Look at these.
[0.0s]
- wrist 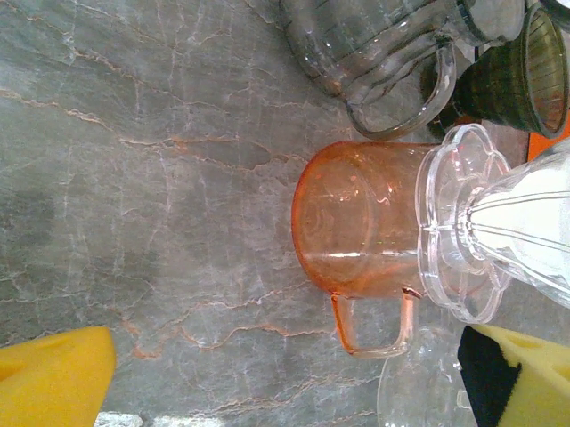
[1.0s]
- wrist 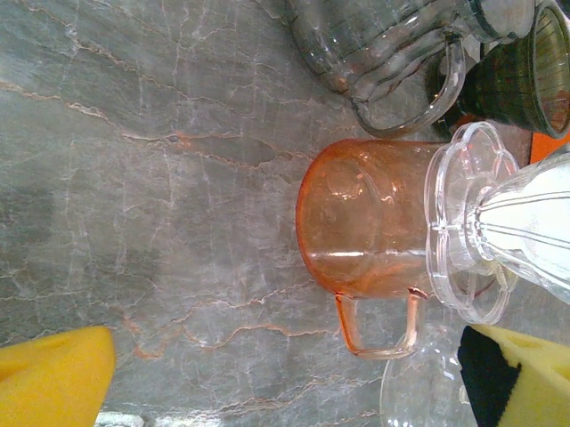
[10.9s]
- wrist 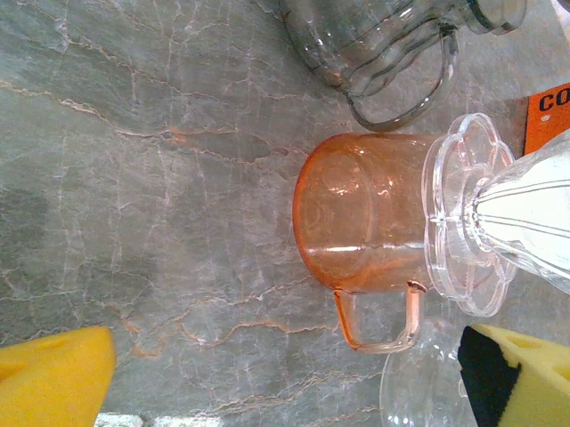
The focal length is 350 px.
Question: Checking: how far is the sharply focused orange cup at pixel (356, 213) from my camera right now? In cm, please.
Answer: The scene depth at the sharply focused orange cup at pixel (356, 213) is 17.9 cm.

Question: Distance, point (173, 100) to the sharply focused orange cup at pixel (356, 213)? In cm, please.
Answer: Between point (173, 100) and the sharply focused orange cup at pixel (356, 213), the distance is 10.7 cm.

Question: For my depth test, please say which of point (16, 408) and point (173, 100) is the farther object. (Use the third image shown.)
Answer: Of the two, point (16, 408) and point (173, 100), the farther is point (173, 100).

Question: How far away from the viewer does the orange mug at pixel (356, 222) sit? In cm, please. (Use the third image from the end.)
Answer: The distance between the lens and the orange mug at pixel (356, 222) is 18.0 cm.

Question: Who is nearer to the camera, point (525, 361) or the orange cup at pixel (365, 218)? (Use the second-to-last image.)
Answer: Out of point (525, 361) and the orange cup at pixel (365, 218), closest to the camera is point (525, 361).

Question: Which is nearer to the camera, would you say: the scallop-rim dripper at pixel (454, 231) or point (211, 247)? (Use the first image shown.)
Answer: Out of the scallop-rim dripper at pixel (454, 231) and point (211, 247), closest to the camera is the scallop-rim dripper at pixel (454, 231).

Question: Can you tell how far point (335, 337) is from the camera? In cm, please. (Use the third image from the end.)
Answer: From where the picture was taken, point (335, 337) is about 24.1 cm away.

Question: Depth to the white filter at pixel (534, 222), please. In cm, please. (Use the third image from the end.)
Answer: The distance from the camera to the white filter at pixel (534, 222) is 12.8 cm.

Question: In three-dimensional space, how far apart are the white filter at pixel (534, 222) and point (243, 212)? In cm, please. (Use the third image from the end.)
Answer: Straight-line distance, the white filter at pixel (534, 222) to point (243, 212): 13.5 cm.

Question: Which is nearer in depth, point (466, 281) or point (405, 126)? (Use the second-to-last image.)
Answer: Checking point (466, 281) against point (405, 126), the one with less depth is point (466, 281).

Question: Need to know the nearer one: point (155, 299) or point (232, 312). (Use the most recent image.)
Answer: Weighing point (155, 299) against point (232, 312) for camera distance, the nearer is point (155, 299).

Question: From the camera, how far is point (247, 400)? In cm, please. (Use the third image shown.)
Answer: The camera is separated from point (247, 400) by 19.2 cm.

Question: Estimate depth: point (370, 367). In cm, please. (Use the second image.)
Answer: From the lens, point (370, 367) is about 25.9 cm away.

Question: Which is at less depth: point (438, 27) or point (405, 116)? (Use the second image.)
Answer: Weighing point (438, 27) against point (405, 116) for camera distance, the nearer is point (438, 27).

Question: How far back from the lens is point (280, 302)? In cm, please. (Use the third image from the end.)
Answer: The scene depth at point (280, 302) is 21.3 cm.

